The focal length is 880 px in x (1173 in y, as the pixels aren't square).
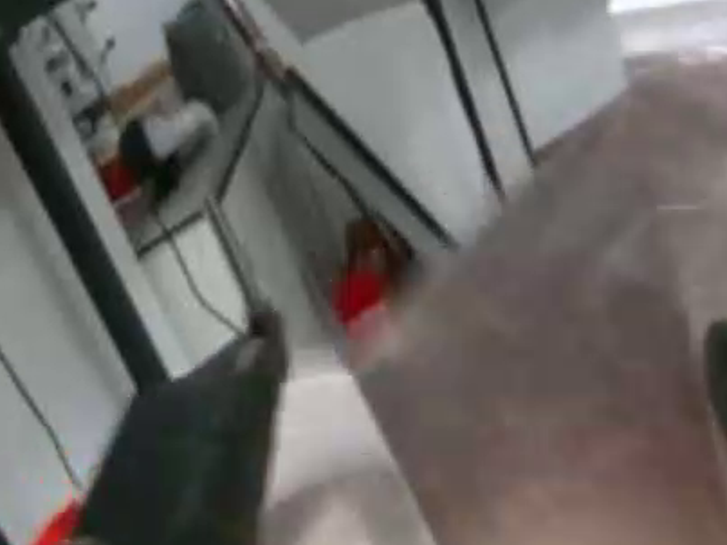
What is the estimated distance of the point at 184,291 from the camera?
70.76 inches

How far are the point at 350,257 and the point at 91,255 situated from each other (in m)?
1.673

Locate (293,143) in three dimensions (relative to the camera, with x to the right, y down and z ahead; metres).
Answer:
(-0.215, -0.297, 2.803)

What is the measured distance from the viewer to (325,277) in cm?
273.7

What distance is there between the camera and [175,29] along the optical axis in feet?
8.269

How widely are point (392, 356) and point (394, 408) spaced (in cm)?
1.3

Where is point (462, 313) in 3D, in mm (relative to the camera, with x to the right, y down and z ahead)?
(28, 9, 242)

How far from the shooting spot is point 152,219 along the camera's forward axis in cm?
186.6

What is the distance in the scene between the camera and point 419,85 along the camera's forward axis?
2.920 metres

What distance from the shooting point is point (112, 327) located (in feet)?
4.605

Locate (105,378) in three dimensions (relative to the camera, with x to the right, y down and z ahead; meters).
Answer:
(-0.414, 0.130, 1.436)

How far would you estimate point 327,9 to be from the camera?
6.055ft

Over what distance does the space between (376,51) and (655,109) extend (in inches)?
106.73

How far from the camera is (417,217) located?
297.3cm

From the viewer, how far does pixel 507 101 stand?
9.082ft
